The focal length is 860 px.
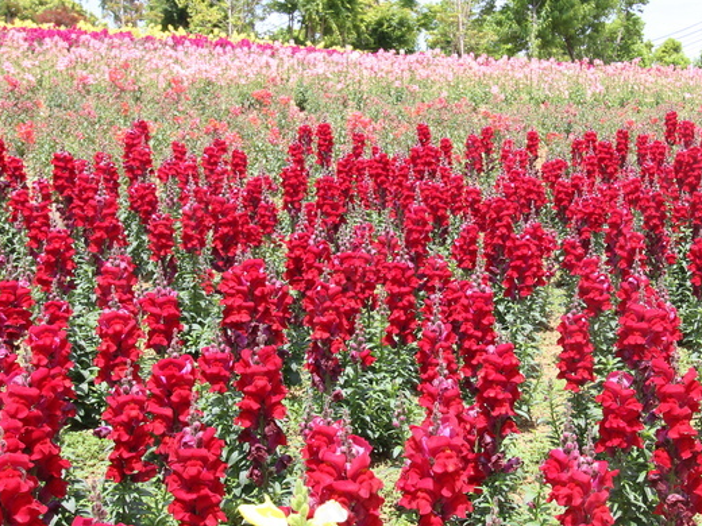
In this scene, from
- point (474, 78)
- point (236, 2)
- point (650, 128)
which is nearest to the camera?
point (650, 128)

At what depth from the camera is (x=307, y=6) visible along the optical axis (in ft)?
163

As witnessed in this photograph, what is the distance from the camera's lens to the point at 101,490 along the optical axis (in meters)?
4.04

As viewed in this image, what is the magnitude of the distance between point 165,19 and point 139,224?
1723 inches

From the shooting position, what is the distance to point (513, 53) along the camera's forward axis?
47901mm

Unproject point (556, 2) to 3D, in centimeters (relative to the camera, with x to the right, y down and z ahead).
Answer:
(1129, -1428, 4675)

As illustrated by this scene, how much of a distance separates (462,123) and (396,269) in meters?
10.1

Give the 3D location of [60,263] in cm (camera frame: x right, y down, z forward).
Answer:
(-245, 1, 769)

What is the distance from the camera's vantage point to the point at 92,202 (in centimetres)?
871

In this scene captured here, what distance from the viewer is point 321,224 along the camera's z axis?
29.9ft

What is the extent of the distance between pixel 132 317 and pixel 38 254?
385 centimetres

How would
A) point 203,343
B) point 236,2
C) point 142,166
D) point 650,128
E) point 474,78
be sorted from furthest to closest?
1. point 236,2
2. point 474,78
3. point 650,128
4. point 142,166
5. point 203,343

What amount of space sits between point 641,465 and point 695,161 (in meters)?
7.10

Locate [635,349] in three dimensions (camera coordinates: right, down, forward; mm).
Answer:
(1713, 524, 5022)

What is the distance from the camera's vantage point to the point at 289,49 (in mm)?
22593

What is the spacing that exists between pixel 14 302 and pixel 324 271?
2368mm

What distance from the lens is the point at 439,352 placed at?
566 cm

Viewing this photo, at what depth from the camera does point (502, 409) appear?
4.68m

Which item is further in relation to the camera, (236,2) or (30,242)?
(236,2)

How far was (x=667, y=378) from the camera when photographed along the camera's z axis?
4.40m

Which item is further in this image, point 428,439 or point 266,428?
point 266,428

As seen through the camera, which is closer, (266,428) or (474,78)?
(266,428)

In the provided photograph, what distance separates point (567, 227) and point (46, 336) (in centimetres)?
704
